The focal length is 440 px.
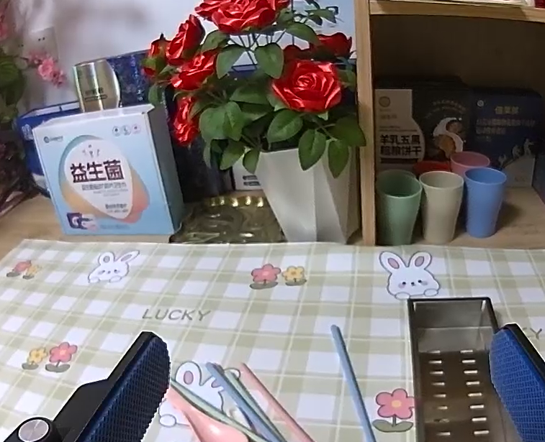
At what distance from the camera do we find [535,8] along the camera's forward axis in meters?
0.43

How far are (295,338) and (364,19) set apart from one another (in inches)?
15.37

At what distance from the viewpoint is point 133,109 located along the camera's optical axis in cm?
74.5

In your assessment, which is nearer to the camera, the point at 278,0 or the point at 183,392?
the point at 183,392

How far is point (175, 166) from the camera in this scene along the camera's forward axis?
2.715ft

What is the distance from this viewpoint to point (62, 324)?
566mm

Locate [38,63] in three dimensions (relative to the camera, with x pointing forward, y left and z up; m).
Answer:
(0.910, 0.567, 0.369)

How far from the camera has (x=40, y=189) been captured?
1095 millimetres

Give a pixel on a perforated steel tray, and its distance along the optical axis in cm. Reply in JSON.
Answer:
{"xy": [469, 412], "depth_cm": 36.9}

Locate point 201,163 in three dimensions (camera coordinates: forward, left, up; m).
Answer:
(0.888, 0.145, 0.115)

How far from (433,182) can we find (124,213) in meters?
0.56

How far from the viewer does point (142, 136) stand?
0.73 metres

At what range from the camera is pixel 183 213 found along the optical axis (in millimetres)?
867

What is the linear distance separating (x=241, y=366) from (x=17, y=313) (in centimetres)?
38.3

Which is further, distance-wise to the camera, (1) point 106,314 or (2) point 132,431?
(1) point 106,314

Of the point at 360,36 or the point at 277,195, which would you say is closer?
the point at 360,36

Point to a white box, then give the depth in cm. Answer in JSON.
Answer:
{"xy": [110, 182], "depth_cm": 79.1}

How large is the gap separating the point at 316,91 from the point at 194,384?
35.2 centimetres

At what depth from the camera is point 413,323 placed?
44.1cm
